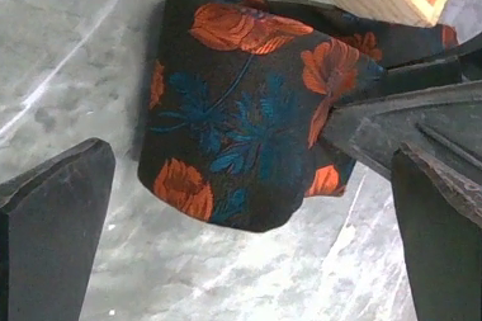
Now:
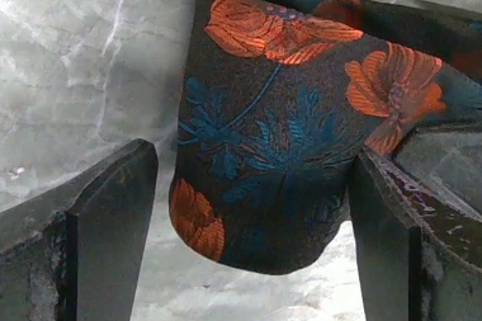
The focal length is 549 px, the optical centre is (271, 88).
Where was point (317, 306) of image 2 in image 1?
[190, 282]
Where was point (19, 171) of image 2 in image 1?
out of view
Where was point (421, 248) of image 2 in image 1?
on the gripper
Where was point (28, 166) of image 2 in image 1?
out of view
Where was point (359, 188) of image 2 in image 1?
on the gripper
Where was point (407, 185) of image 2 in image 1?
on the gripper
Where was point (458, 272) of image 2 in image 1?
on the gripper
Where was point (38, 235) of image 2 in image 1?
on the gripper
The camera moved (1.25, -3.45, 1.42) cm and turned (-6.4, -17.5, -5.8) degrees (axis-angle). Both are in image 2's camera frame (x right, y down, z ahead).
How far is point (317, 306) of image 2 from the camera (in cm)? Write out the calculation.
Match in image 1: (190, 282)
Lens distortion: small
Corrected for the turn = (190, 282) rotated by (6.4, 17.5, 5.8) degrees = (343, 214)
Parallax in y = 214 - 306 = -92 px
Pixels from centre = 214 - 88 = 126 px
Depth = (focal length * move down - pixels from centre * move ahead) / parallax = (549 * (-3.45) - 126 * 1.42) / (-92) = (-1894.05 - 178.92) / (-92) = -2072.97 / (-92) = 22.5 cm
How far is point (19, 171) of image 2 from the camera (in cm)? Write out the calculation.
Match in image 1: out of view, so can't triangulate
Estimated depth ~ 15.6 cm
